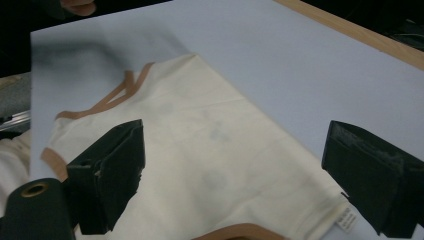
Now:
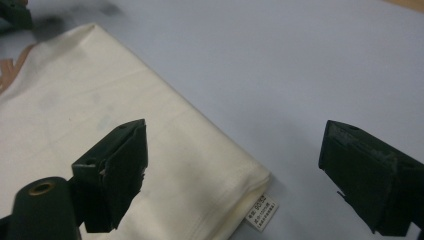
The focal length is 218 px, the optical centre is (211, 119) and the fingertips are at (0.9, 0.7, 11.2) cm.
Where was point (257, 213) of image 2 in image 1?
[344, 220]
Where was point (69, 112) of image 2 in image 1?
[185, 121]
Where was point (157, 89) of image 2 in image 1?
[257, 116]
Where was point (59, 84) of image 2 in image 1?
[173, 97]
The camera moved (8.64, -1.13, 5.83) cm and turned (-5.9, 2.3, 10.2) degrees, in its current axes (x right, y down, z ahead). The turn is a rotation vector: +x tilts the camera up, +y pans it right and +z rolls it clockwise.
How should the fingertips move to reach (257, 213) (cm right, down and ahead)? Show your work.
Same point in image 1: (344, 220)
Lens distortion: small
Corrected for the turn = (344, 220) rotated by (5.9, -2.3, -10.2) degrees = (341, 169)
Parallax in x = 341 - 257 = 84 px
Pixels from centre = 341 - 211 = 130 px
Depth = (focal length * move right - pixels from centre * move ahead) / parallax = (218 * 8.64 - 130 * 5.83) / 84 = (1883.52 - 757.9) / 84 = 1125.62 / 84 = 13.4 cm
Right of the camera = (x - centre x) * depth / focal length = (257 - 211) * 13.4 / 218 = 2.8 cm
Down from the camera = (y - centre y) * depth / focal length = (213 - 119) * 13.4 / 218 = 5.8 cm
Offset = (right, down, depth) - fingertips = (2.8, 5.8, 13.4) - (0.9, 0.7, 11.2) = (1.9, 5.1, 2.2) cm
Would closing now pinch that exact spot? no
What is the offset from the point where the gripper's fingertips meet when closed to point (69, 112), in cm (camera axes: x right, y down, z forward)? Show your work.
Same point in image 1: (185, 121)
Lens distortion: small
Corrected for the turn = (185, 121) rotated by (5.9, -2.3, -10.2) degrees = (175, 104)
Parallax in x = 175 - 69 = 106 px
Pixels from centre = 175 - 211 = -36 px
Depth = (focal length * move right - pixels from centre * move ahead) / parallax = (218 * 8.64 - (-36) * 5.83) / 106 = (1883.52 - (-209.88)) / 106 = 2093.4 / 106 = 19.7 cm
Right of the camera ≈ -13.0 cm
Down from the camera ≈ -0.7 cm
Offset = (right, down, depth) - fingertips = (-13.0, -0.7, 19.7) - (0.9, 0.7, 11.2) = (-13.9, -1.4, 8.5) cm
Would closing now pinch that exact spot? no
